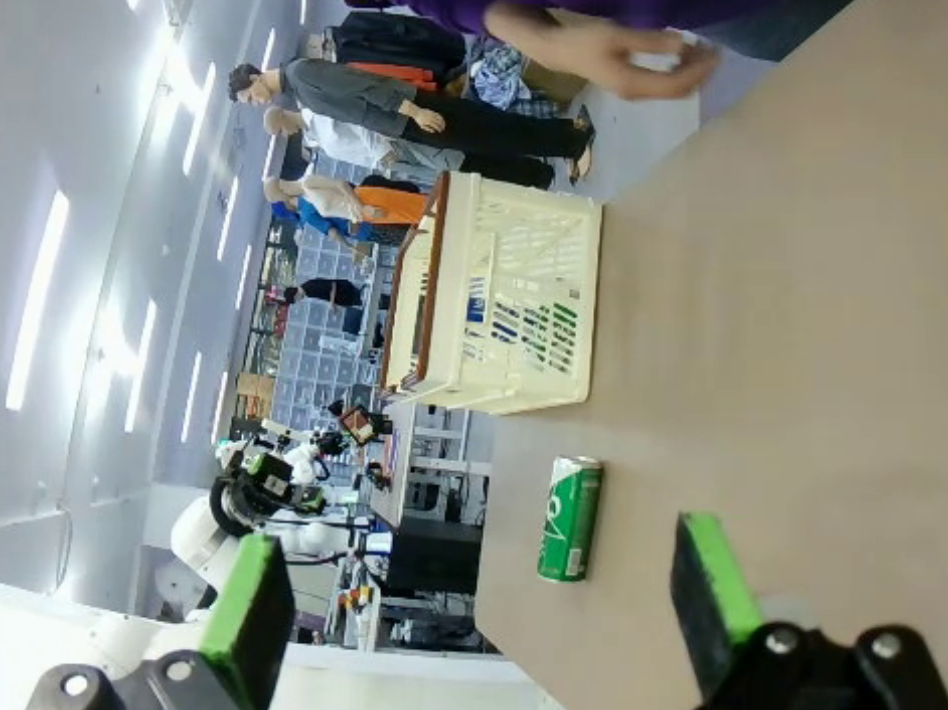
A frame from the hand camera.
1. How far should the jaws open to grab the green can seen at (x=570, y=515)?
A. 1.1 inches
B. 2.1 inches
B
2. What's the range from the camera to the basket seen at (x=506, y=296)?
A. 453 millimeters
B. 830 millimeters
B
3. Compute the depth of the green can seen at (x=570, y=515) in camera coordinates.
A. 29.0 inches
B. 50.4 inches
A
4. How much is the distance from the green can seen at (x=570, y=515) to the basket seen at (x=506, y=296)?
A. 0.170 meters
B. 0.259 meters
B
